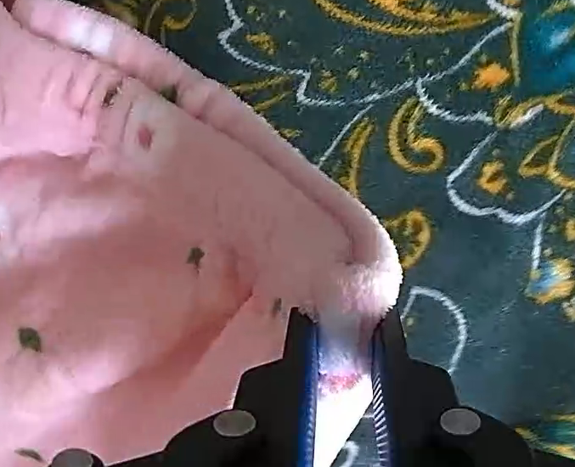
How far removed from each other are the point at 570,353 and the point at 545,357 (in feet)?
0.044

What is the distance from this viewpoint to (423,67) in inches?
8.62

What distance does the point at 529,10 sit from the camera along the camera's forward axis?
0.205m

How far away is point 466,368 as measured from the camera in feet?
0.774

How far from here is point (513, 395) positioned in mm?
234

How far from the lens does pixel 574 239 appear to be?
21.9 cm

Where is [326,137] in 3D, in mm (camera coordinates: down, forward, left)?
(-43, 233, -17)

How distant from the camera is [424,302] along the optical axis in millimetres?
235

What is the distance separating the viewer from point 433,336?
0.776 ft

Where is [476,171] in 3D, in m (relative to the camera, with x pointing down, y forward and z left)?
(-0.027, 0.221, -0.084)

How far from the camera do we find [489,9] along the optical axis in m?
0.208

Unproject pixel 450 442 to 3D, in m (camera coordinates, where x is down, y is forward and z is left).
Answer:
(0.034, 0.077, -0.025)

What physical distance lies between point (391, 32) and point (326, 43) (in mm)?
30

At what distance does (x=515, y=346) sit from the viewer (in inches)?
9.09
